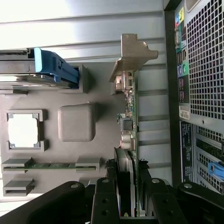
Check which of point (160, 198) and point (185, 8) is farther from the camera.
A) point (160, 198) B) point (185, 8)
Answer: B) point (185, 8)
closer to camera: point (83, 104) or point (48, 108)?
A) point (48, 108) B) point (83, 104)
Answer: B) point (83, 104)
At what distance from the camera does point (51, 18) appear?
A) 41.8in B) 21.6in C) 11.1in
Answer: C) 11.1in
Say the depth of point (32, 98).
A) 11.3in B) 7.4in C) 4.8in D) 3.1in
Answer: A) 11.3in
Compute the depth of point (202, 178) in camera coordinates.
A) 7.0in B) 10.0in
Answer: B) 10.0in
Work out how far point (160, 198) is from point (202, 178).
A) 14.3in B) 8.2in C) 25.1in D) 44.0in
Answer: B) 8.2in
